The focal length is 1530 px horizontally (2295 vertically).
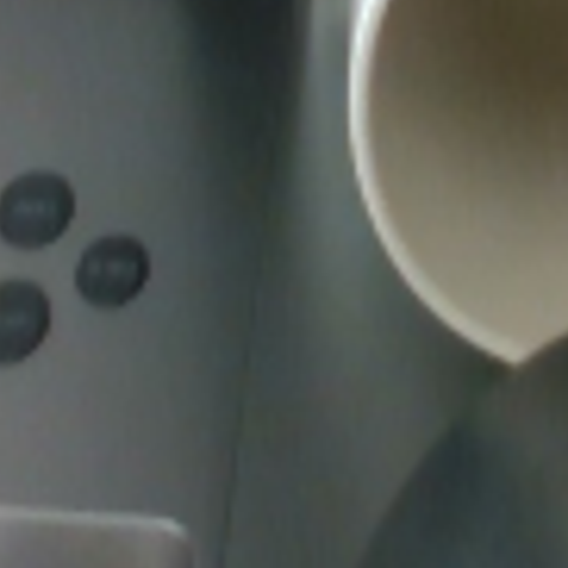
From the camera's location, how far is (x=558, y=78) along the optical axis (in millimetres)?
331

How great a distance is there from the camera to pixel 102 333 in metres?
0.321

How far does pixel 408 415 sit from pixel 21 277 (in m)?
0.086

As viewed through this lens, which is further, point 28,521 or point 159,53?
point 159,53

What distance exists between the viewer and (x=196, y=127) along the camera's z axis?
1.146ft

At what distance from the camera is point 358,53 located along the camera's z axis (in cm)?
26.5

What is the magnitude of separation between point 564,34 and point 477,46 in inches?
0.92

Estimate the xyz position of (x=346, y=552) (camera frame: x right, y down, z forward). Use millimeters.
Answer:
(12, 33, 289)

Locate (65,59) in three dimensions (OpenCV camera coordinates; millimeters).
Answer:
(-50, -35, 363)

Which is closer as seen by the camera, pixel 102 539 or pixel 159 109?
pixel 102 539

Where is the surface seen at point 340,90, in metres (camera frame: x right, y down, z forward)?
(0.013, -0.030, 0.352)

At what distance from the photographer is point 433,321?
1.028 ft

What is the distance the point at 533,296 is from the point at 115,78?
11.2cm

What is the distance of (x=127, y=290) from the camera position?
1.070ft

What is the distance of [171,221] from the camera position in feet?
1.099

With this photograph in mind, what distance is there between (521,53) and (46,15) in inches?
4.52

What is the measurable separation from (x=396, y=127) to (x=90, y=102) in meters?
0.093

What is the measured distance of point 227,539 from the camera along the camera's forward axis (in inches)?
11.58

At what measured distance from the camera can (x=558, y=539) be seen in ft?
0.413
